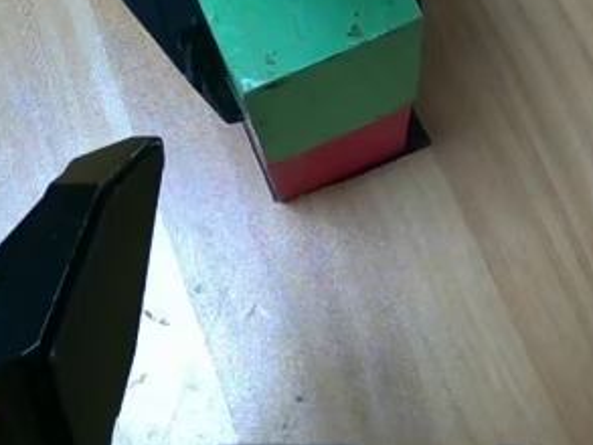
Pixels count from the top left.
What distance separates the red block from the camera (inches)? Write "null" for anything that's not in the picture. About 8.9 inches.
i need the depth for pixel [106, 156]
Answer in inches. About 4.6 inches.
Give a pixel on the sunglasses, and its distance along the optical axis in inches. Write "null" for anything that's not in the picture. null
